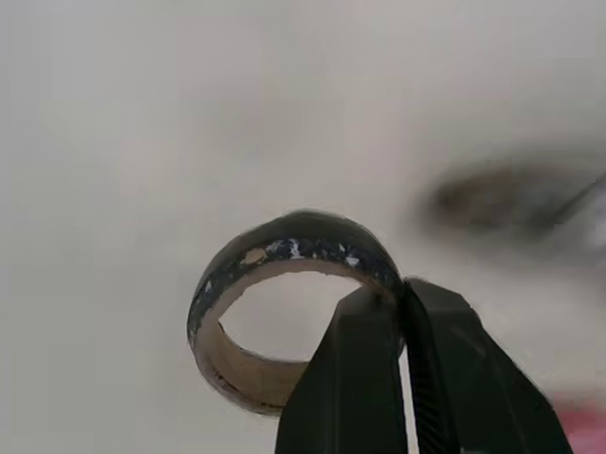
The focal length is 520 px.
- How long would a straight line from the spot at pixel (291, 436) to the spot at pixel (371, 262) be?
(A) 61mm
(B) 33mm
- B
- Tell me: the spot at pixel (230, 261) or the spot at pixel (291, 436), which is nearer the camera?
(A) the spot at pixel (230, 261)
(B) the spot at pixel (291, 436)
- B
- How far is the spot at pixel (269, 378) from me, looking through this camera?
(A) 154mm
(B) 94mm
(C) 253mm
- B
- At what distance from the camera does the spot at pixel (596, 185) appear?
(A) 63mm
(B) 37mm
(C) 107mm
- C
